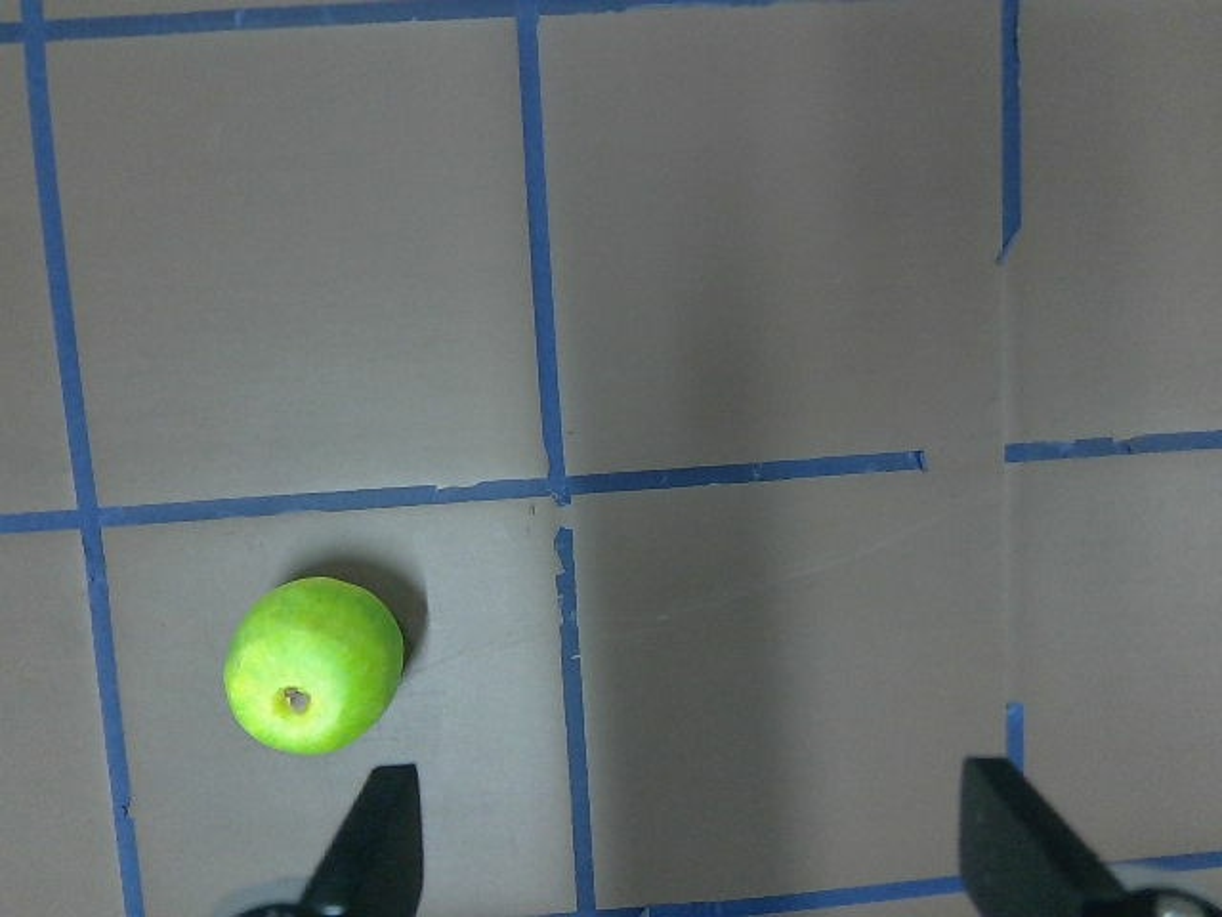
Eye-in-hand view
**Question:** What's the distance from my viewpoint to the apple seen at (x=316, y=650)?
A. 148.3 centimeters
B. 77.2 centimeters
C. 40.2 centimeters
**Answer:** C.

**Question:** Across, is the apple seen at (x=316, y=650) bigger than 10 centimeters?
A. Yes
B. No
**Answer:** B.

